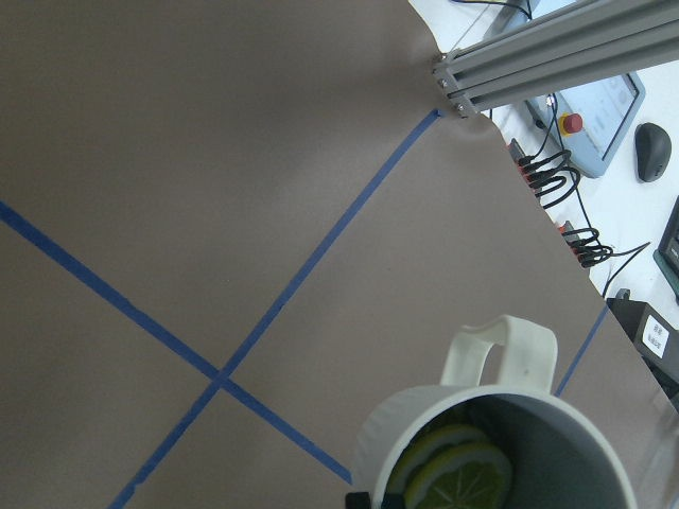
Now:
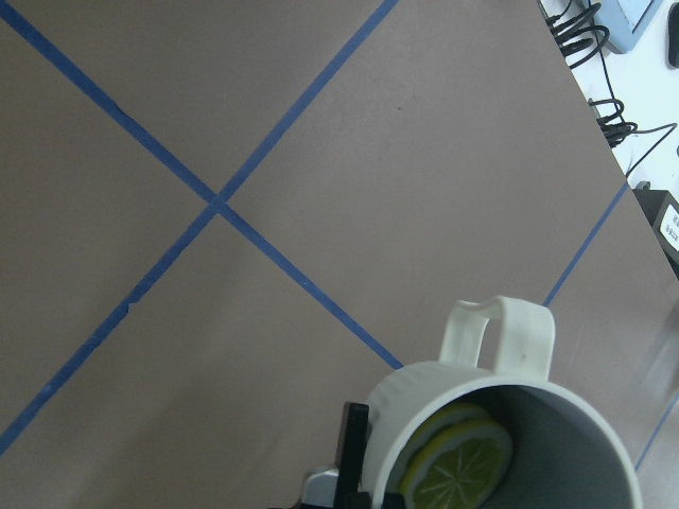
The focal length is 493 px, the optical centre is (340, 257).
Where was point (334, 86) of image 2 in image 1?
[329, 257]
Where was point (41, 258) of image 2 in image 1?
[54, 452]
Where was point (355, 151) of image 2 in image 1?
[350, 312]
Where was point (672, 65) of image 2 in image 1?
[642, 180]
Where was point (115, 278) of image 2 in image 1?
[122, 462]
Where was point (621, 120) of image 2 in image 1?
[597, 243]
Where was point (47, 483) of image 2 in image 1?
out of view
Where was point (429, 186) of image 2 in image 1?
[419, 335]
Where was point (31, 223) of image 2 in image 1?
[45, 420]
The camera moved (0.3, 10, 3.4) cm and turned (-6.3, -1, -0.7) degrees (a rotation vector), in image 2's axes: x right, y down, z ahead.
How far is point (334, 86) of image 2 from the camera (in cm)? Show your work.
Match in image 1: (329, 257)
Lens distortion: small
Without the rotation = (329, 257) rotated by (6.3, 1, 0.7) degrees = (338, 202)
Disparity in y = 202 - 86 = 116 px
Pixels from centre = 202 - 257 = -55 px
Depth = (focal length · move down - pixels from centre · move ahead) / disparity = (493 · 10 - (-55) · 3.4) / 116 = (4930 - (-187)) / 116 = 5117 / 116 = 44.1 cm
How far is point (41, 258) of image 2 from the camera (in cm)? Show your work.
Match in image 1: (54, 452)
Lens distortion: small
Without the rotation = (54, 452) rotated by (6.3, 1, 0.7) degrees = (73, 387)
Disparity in y = 387 - 258 = 129 px
Pixels from centre = 387 - 257 = 130 px
Depth = (focal length · move down - pixels from centre · move ahead) / disparity = (493 · 10 - 130 · 3.4) / 129 = (4930 - 442) / 129 = 4488 / 129 = 34.8 cm
